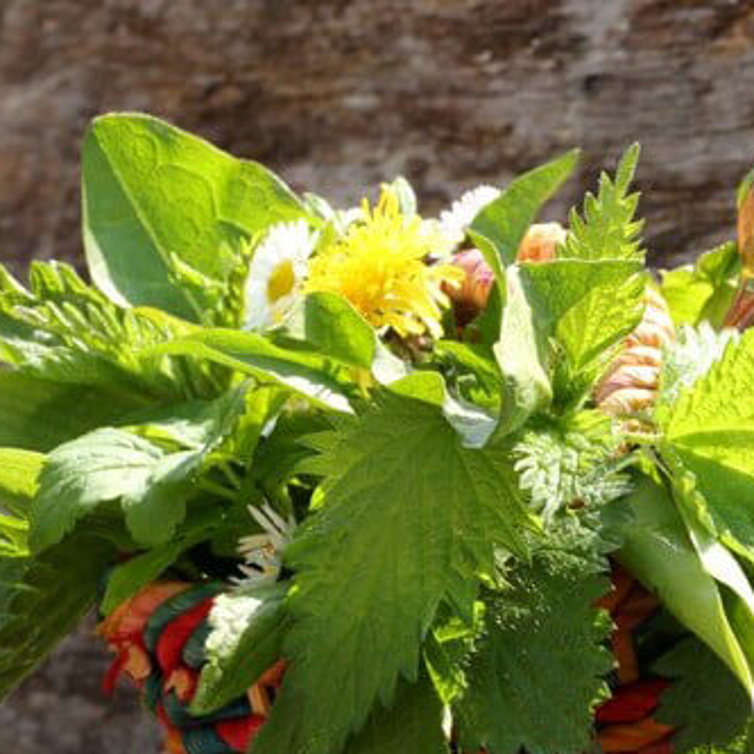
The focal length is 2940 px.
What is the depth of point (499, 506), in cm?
48.9
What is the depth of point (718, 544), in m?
0.494
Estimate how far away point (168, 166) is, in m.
0.593
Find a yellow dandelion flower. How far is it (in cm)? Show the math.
Position in the image: (388, 270)
Opposite edges: (343, 234), (440, 313)
Size in the image = √((440 − 343)² + (313 − 234)²) = 125 px
Actual size ≈ 2.2 cm
Distance from the camera = focal length × actual size ÷ size in the image = 2940 × 2.2 ÷ 125 = 51.7 cm
